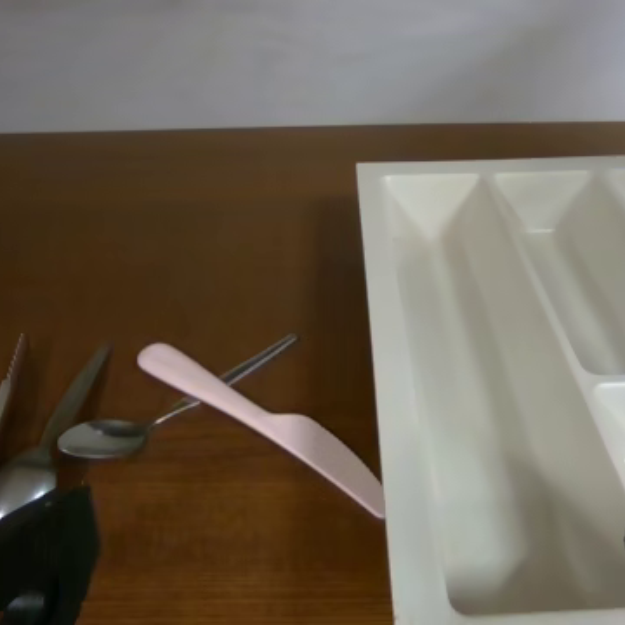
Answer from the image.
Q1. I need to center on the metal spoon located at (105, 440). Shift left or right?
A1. Left.

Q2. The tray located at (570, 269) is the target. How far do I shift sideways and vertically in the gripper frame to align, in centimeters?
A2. Right: 14.5 cm, down: 7.6 cm.

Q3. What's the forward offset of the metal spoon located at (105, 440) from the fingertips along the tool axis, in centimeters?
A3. 15.2 cm.

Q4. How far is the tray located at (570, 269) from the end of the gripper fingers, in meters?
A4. 0.344 m.

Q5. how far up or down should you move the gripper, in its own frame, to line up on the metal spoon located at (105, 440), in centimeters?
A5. Down: 10.7 cm.

